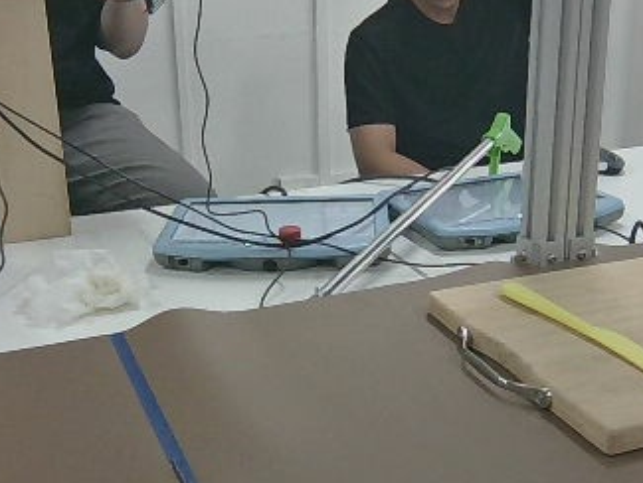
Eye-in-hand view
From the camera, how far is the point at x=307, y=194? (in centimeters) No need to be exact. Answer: 137 centimeters
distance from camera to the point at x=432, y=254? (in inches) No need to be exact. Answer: 47 inches
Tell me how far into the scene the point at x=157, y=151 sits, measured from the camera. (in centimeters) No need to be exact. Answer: 157 centimeters
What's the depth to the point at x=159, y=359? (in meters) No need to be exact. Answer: 0.67 meters
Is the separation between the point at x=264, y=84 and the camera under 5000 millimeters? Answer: yes
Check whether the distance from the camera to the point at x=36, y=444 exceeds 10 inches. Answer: yes
